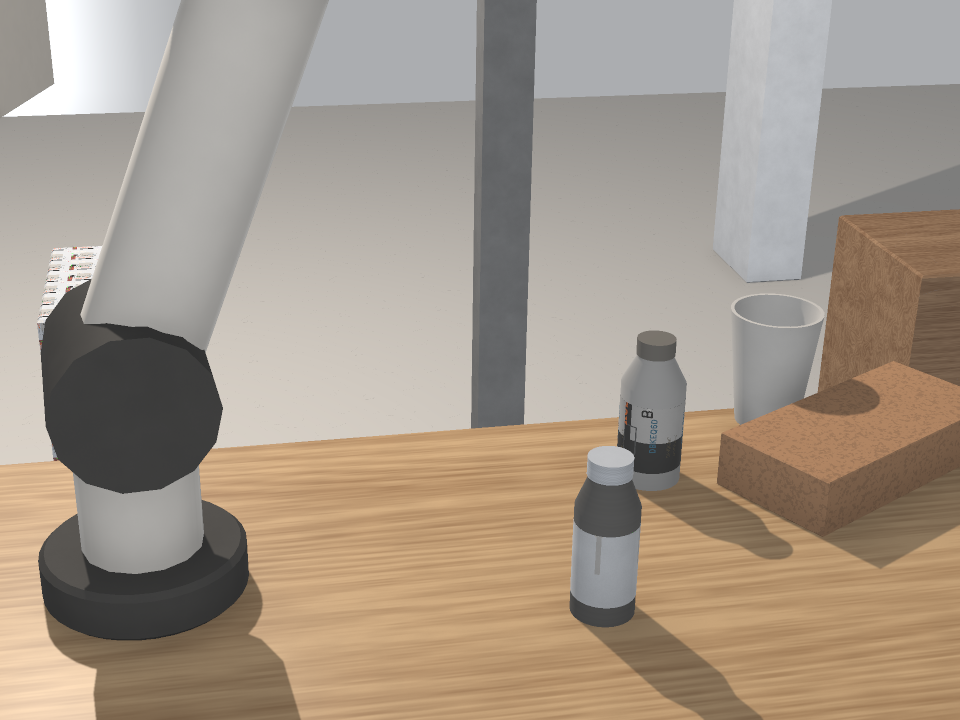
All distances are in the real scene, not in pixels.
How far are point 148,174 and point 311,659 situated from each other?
1.048 ft

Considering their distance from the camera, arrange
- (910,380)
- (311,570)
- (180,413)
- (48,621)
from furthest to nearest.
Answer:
1. (910,380)
2. (311,570)
3. (48,621)
4. (180,413)

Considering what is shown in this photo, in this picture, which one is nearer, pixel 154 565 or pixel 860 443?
pixel 154 565

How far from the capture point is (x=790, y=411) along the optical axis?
1.15m

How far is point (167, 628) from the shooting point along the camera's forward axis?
3.049ft

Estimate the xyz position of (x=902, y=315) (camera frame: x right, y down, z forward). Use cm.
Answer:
(69.8, -7.3, 237.9)

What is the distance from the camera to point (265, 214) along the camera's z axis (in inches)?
164.78

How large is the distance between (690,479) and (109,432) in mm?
476

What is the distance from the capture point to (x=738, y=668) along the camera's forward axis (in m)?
0.91

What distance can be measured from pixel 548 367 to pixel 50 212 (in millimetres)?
1745

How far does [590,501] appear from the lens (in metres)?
0.93

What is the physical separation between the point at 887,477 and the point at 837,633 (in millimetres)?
186

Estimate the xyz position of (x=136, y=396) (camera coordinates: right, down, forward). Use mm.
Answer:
(-208, 22, 872)

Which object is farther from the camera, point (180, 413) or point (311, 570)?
point (311, 570)

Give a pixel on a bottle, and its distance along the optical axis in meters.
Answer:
(653, 411), 1.095 meters

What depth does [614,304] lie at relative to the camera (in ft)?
11.75

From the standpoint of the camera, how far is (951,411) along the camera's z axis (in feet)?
3.79

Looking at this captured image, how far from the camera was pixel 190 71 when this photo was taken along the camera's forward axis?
0.83 m
